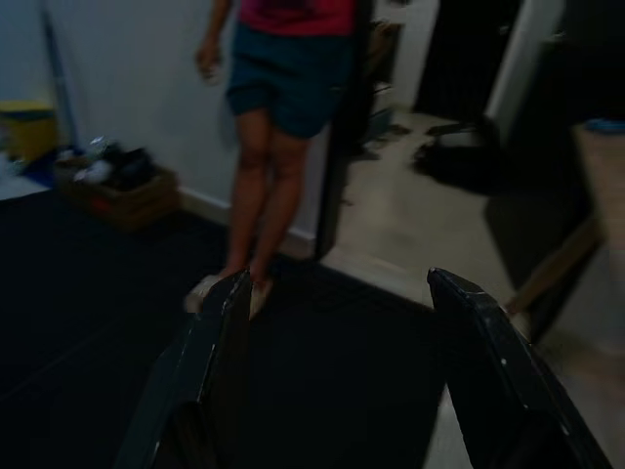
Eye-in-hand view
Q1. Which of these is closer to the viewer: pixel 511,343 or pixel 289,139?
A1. pixel 511,343

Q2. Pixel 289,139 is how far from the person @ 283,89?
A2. roughly 4.9 inches

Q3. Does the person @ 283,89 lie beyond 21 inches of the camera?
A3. yes

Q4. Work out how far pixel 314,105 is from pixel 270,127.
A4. roughly 5.3 inches

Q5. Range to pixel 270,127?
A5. roughly 40.6 inches

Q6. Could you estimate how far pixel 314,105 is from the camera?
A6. roughly 38.4 inches

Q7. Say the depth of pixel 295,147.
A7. roughly 40.5 inches

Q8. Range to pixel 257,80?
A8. roughly 38.4 inches

